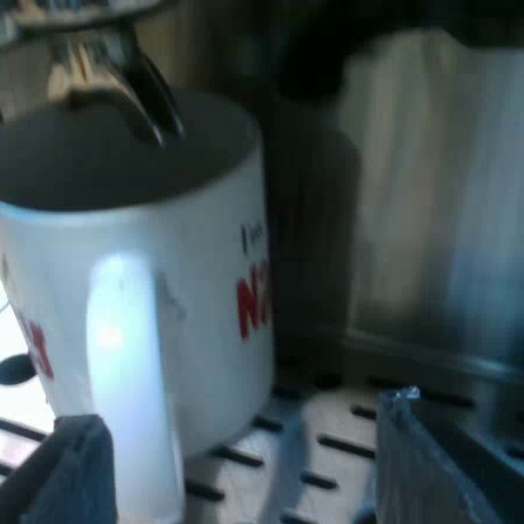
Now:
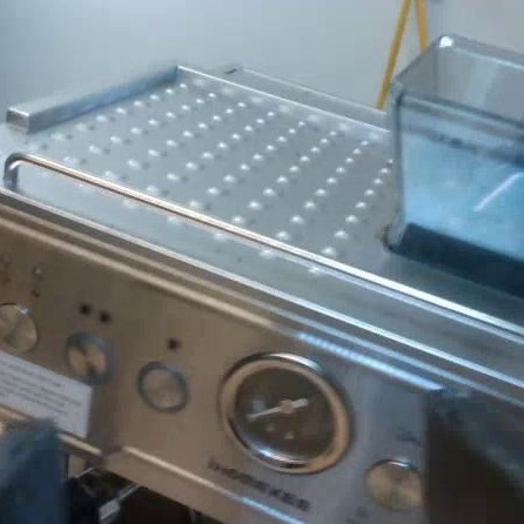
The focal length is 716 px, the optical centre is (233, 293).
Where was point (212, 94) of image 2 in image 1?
out of view
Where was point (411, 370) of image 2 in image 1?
out of view
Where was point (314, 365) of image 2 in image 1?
out of view
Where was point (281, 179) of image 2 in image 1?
out of view
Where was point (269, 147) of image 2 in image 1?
out of view
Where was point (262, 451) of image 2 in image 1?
out of view
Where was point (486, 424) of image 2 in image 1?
on the gripper
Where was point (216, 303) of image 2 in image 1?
out of view
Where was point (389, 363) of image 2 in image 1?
out of view
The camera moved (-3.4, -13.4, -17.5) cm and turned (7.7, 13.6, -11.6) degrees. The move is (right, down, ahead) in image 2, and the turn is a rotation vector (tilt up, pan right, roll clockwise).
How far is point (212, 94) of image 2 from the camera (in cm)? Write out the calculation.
In image 1: out of view, so can't triangulate
Estimated depth ≈ 40.4 cm
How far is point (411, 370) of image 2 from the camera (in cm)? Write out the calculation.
In image 1: out of view, so can't triangulate
Estimated depth ≈ 21.9 cm
